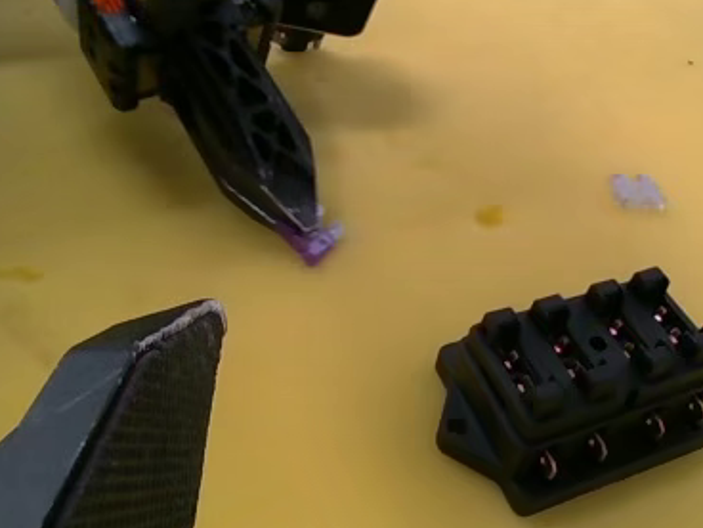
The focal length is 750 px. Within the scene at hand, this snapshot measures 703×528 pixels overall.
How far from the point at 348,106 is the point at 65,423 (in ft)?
0.839

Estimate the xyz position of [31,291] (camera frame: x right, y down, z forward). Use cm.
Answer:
(-9.5, 0.8, 23.4)

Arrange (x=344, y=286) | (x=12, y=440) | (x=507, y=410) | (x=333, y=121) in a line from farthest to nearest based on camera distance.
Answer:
1. (x=333, y=121)
2. (x=344, y=286)
3. (x=507, y=410)
4. (x=12, y=440)

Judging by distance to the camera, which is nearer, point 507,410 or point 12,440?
point 12,440

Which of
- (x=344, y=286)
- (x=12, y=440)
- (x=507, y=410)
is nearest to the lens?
(x=12, y=440)

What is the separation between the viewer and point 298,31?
32.7cm

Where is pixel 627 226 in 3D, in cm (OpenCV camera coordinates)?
(10.2, -1.4, 27.2)

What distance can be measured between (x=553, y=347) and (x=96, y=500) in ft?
0.495

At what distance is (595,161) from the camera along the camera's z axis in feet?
0.982

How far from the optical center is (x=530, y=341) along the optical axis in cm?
19.7

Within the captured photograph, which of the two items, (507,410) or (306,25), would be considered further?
(306,25)

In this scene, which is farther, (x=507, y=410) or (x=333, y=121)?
(x=333, y=121)

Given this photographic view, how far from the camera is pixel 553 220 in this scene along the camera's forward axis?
10.65 inches

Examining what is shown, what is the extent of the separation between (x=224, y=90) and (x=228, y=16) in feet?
0.093

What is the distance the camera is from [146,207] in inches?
10.26

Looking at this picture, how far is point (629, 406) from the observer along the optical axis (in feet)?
0.622

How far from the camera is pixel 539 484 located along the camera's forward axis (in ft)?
0.620

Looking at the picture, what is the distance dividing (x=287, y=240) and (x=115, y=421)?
180 mm

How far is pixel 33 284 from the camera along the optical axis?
9.31 inches

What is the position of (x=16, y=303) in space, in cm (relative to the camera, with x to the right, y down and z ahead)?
(-9.8, 1.1, 23.1)

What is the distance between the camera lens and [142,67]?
0.826 ft

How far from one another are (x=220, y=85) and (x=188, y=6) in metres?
0.026

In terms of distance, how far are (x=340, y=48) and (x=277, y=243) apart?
0.132 m
